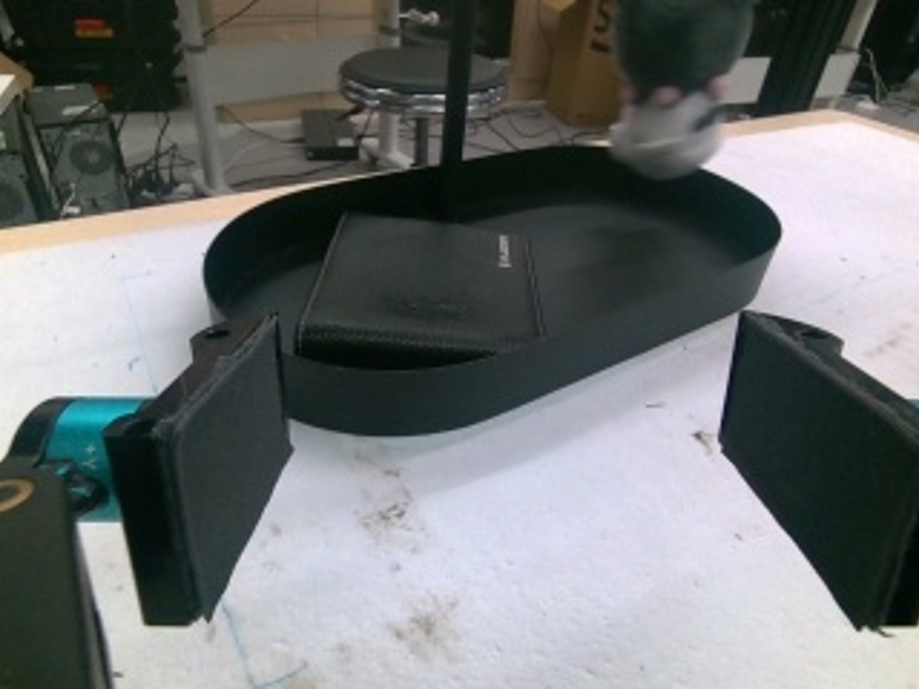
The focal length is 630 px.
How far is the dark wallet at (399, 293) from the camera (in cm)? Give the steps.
Actual size ≈ 9.6 cm
Endpoints: (313, 285), (539, 308)
Size in the image = √((539 − 313)² + (308 − 285)²) = 227 px
Distance = focal length × actual size ÷ size in the image = 630 × 9.6 ÷ 227 = 26.6 cm
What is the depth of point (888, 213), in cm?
42.0
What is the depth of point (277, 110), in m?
2.319
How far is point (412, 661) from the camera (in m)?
0.159
